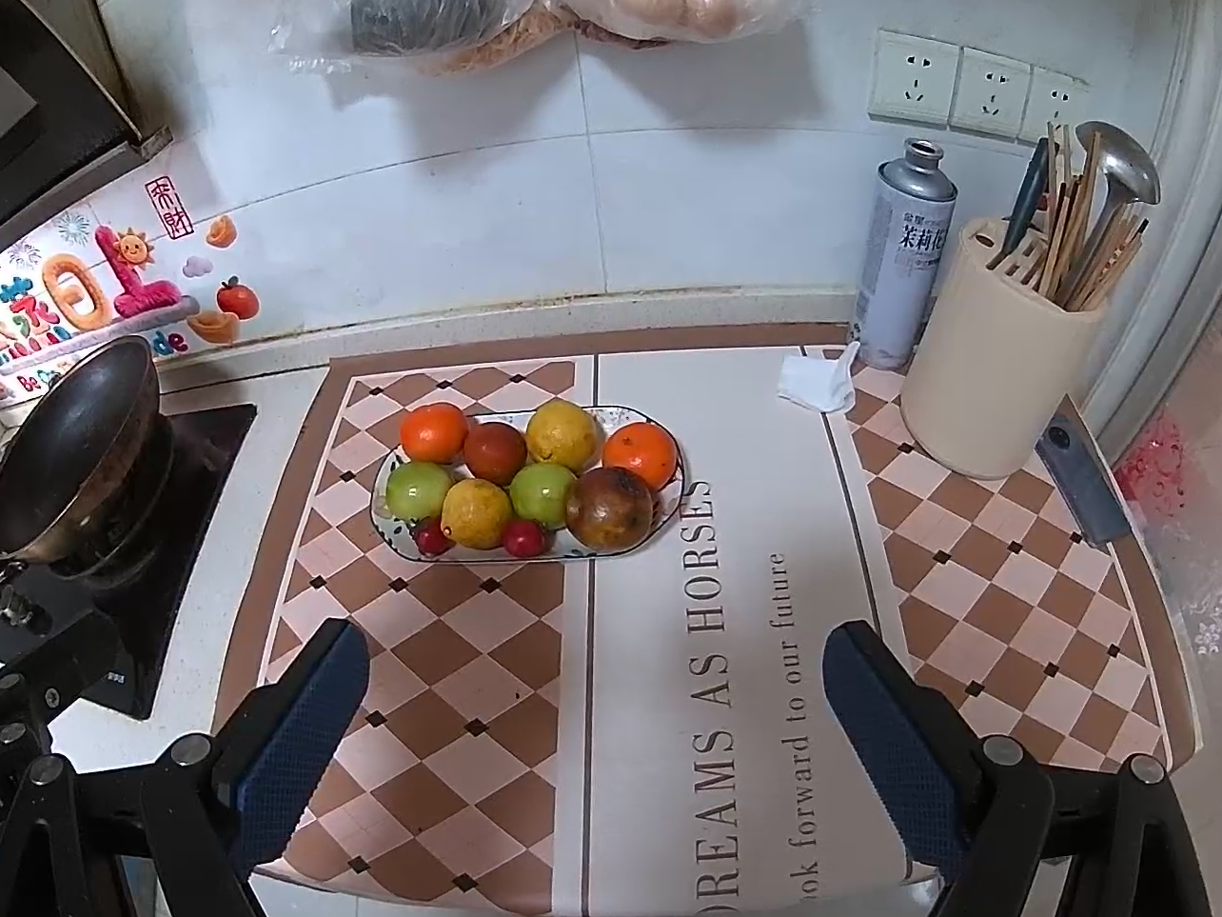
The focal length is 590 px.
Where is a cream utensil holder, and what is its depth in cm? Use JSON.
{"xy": [994, 375], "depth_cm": 40.5}
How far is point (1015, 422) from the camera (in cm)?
42.3
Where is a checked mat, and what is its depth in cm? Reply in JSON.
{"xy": [446, 672], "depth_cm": 43.4}
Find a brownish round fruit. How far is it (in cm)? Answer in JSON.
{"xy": [609, 507], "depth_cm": 42.6}
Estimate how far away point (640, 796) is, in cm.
36.3
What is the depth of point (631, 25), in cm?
33.0
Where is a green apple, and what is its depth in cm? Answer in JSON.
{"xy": [419, 489], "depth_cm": 48.1}
